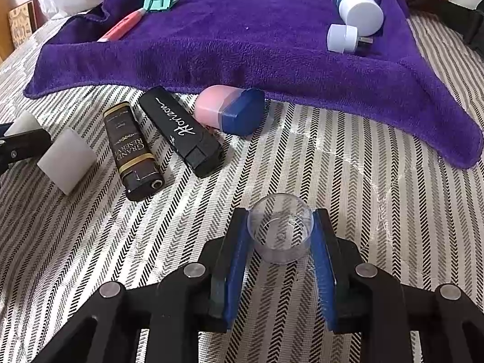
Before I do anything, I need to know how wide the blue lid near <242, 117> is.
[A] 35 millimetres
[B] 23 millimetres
B
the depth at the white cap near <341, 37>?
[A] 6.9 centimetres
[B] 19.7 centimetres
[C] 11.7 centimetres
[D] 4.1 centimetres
B
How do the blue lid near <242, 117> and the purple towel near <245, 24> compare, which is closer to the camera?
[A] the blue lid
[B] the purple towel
A
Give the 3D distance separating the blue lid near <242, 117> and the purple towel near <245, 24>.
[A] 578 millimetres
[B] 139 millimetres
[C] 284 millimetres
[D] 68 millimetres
B
